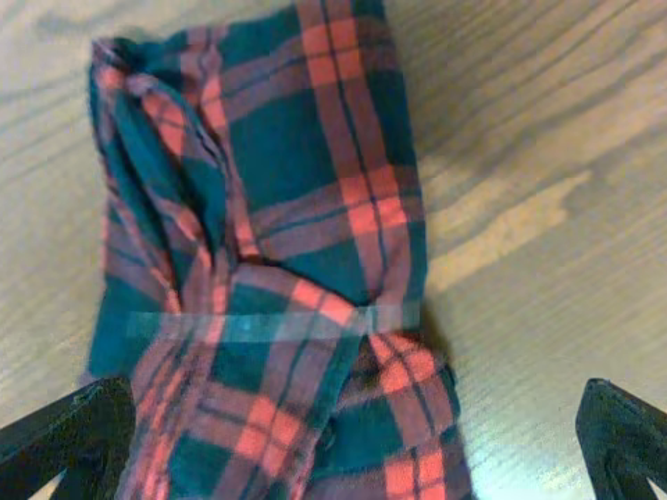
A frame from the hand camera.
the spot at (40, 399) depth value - 28.5 centimetres.
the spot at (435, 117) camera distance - 24.4 centimetres.
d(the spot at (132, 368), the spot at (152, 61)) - 17.1 centimetres.
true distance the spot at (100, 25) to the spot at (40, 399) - 24.0 centimetres.
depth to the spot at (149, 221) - 23.6 centimetres.
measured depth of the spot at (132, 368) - 22.9 centimetres.
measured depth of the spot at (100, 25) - 29.8 centimetres.
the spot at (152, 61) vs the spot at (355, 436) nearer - The spot at (355, 436).
